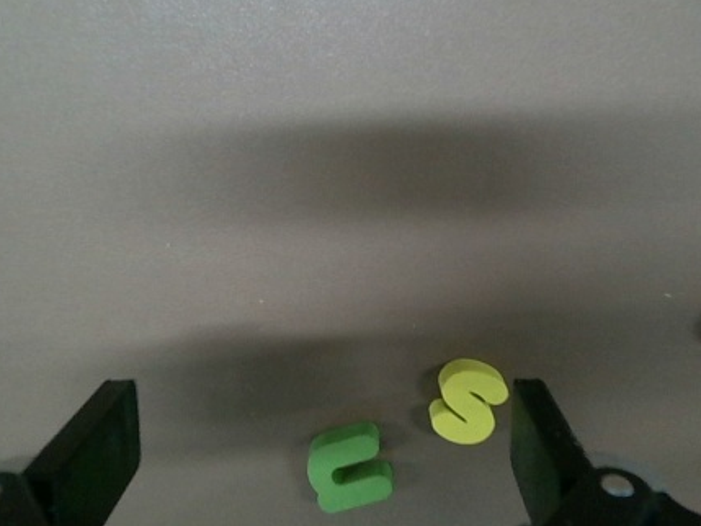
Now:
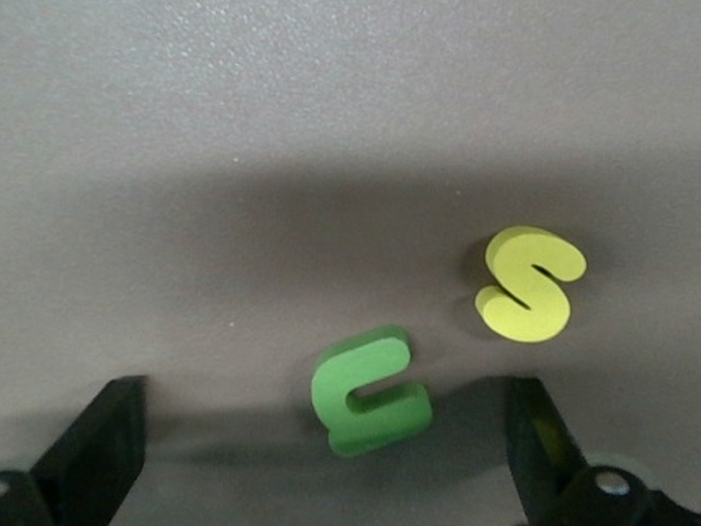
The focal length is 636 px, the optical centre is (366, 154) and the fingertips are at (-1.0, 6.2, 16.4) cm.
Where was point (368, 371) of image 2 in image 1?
[349, 456]
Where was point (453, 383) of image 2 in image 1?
[409, 465]
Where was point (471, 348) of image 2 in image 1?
[422, 444]
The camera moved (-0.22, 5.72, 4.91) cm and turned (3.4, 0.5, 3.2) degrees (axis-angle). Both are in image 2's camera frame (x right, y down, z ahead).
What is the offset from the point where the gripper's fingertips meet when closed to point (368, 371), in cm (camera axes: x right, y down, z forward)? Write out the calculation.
In image 1: (349, 456)
Lens distortion: small
With the camera's turn undone = (349, 456) rotated by (-3.4, -0.5, -3.2) degrees = (361, 504)
Disparity in y = 504 - 371 = 133 px
Pixels from centre = 504 - 154 = 350 px
Depth = (focal length × move down - pixels from centre × move ahead) / disparity = (636 × 5.72 - 350 × 4.91) / 133 = (3637.92 - 1718.5) / 133 = 1919.42 / 133 = 14.4 cm
Right of the camera = (x - centre x) × depth / focal length = (368 - 366) × 14.4 / 636 = 0.0 cm
Down from the camera = (y - centre y) × depth / focal length = (371 - 154) × 14.4 / 636 = 4.9 cm
From the fingertips = (right, down, depth) - fingertips = (0.0, 4.9, 14.4) - (-1.0, 6.2, 16.4) = (1.0, -1.3, -2.0) cm
Between the fingers? maybe
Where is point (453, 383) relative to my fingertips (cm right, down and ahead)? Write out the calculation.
In image 1: (409, 465)
Lens distortion: small
With the camera's turn undone = (409, 465) rotated by (-3.4, -0.5, -3.2) degrees = (424, 510)
Disparity in y = 510 - 383 = 127 px
Pixels from centre = 510 - 154 = 356 px
Depth = (focal length × move down - pixels from centre × move ahead) / disparity = (636 × 5.72 - 356 × 4.91) / 127 = (3637.92 - 1747.96) / 127 = 1889.96 / 127 = 14.9 cm
Right of the camera = (x - centre x) × depth / focal length = (453 - 366) × 14.9 / 636 = 2.0 cm
Down from the camera = (y - centre y) × depth / focal length = (383 - 154) × 14.9 / 636 = 5.4 cm
From the fingertips = (right, down, depth) - fingertips = (2.0, 5.4, 14.9) - (-1.0, 6.2, 16.4) = (3.0, -0.8, -1.5) cm
Between the fingers? maybe
